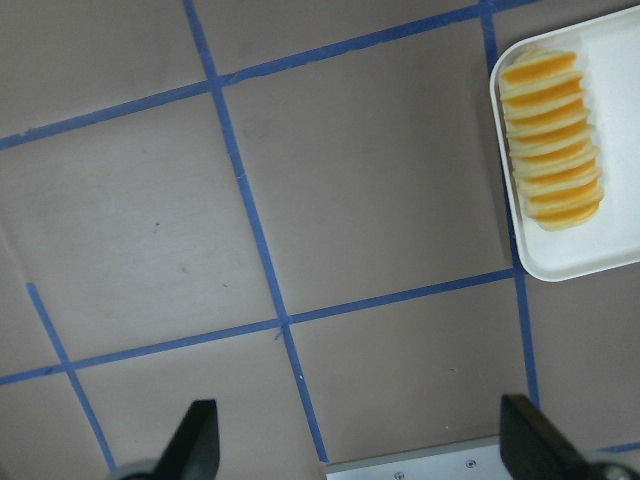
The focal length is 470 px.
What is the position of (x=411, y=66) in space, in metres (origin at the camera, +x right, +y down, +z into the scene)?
(0.076, -0.148, 0.397)

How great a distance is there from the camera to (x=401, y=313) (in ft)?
1.548

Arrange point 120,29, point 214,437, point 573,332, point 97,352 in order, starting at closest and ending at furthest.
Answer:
point 214,437 → point 120,29 → point 573,332 → point 97,352

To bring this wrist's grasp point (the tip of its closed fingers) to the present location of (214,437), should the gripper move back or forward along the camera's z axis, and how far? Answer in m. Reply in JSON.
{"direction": "back", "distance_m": 0.019}

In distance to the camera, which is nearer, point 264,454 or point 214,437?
point 214,437

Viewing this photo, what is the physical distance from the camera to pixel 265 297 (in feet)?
1.550

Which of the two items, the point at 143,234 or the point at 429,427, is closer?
the point at 143,234

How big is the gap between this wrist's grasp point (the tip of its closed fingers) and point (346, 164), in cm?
29.5

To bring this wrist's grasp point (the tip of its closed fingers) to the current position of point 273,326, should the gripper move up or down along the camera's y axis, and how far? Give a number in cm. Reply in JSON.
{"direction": "down", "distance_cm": 3.2}

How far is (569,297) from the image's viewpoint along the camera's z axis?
0.459 m

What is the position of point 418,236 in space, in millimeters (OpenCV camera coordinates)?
(92, -3, 445)

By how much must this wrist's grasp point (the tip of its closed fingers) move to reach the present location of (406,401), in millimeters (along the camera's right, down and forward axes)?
(80, 118, 345)

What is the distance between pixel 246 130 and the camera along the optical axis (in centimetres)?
42.0

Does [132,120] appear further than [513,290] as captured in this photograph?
No

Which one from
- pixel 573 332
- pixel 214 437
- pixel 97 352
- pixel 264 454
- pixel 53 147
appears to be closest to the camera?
pixel 214 437

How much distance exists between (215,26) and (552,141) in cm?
29.4

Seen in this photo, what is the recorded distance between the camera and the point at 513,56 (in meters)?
0.388

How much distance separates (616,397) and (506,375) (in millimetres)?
122

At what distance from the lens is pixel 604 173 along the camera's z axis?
417mm

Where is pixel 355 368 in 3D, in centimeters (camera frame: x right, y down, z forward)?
(3.5, 13.7, 49.5)

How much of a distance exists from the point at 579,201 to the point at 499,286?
11.2 cm

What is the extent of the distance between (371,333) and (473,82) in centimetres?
25.8

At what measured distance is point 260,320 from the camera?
481 millimetres

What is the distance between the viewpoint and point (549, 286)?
456 millimetres

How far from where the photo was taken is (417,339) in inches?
18.93

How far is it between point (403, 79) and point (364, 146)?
6.5cm

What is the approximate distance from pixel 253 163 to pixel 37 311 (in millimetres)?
285
